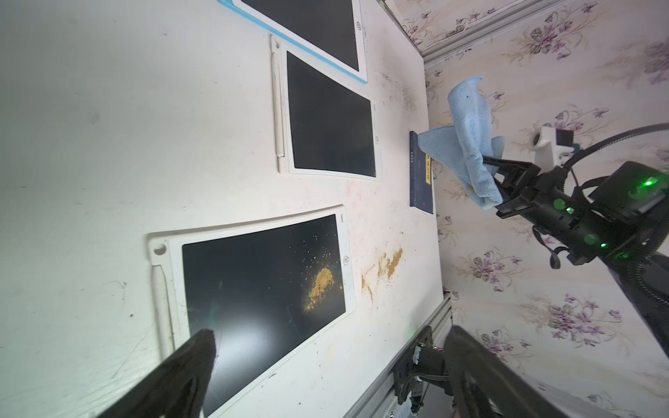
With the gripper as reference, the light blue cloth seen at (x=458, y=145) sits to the right.
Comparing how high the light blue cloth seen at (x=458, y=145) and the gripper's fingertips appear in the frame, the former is higher.
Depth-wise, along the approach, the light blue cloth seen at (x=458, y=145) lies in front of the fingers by 33.8 centimeters.
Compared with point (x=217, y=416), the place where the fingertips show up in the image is higher.
